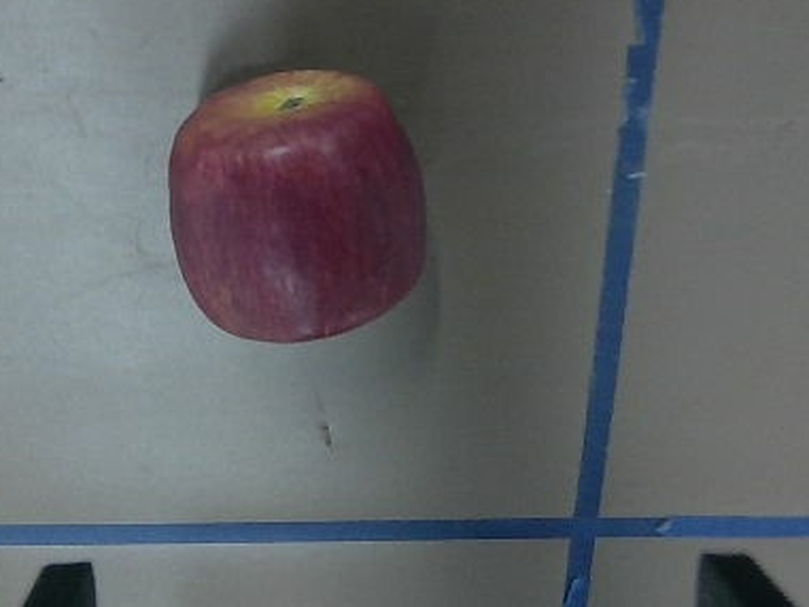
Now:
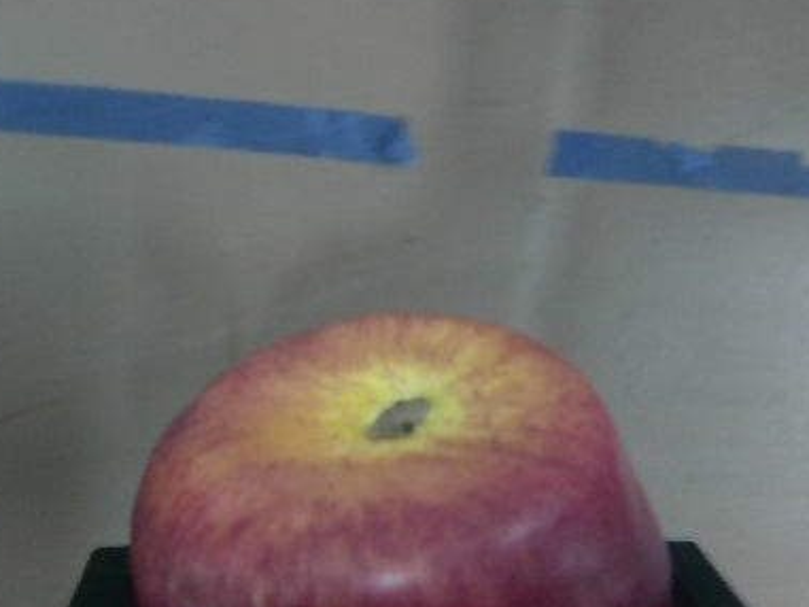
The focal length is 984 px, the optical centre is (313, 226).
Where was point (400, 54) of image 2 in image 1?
out of view
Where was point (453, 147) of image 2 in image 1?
out of view
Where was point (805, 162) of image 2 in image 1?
out of view
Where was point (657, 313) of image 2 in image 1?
out of view
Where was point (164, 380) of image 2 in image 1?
out of view
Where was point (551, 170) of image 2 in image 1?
out of view
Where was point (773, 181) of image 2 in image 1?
out of view
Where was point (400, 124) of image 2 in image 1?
out of view
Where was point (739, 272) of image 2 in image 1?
out of view
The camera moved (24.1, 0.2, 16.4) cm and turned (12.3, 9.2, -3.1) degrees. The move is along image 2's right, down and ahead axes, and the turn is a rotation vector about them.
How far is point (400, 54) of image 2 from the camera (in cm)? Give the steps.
Same point in image 1: out of view, so can't triangulate
Estimated depth ≈ 19.7 cm
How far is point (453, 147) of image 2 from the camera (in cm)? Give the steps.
Same point in image 1: out of view, so can't triangulate
Estimated depth ≈ 20.2 cm
